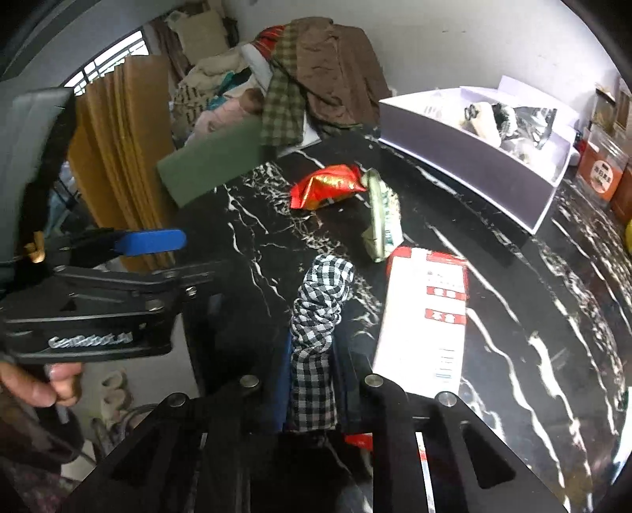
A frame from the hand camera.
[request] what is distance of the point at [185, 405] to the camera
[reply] about 6.0 centimeters
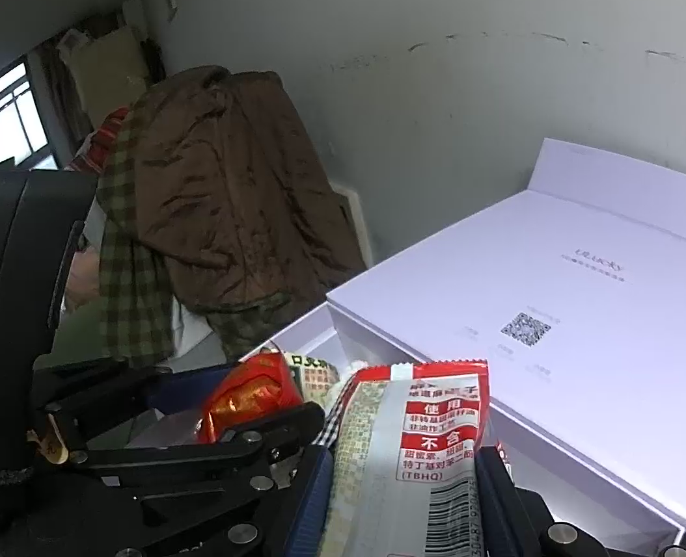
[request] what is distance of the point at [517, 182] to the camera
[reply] about 41.8 centimeters
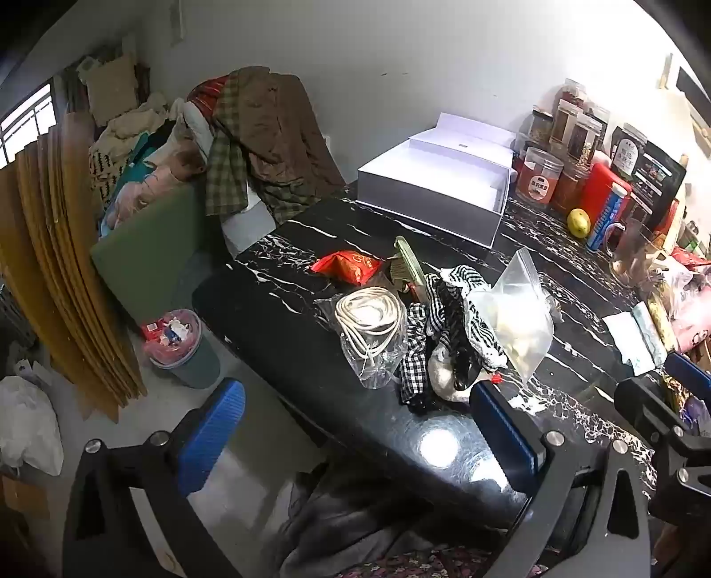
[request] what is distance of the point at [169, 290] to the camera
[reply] about 92.1 centimeters
